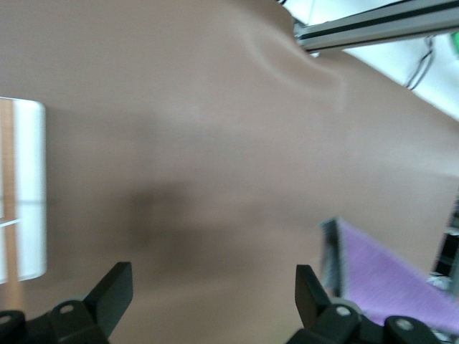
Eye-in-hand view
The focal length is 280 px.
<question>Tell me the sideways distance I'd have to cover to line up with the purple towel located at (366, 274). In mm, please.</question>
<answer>The TCP must translate sideways to align with the purple towel located at (366, 274), by 129 millimeters to the right.</answer>
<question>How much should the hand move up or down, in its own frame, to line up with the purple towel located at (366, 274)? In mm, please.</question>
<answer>For the arm to point straight at the purple towel located at (366, 274), its up/down shift in the end effector's frame is 32 millimeters down.</answer>
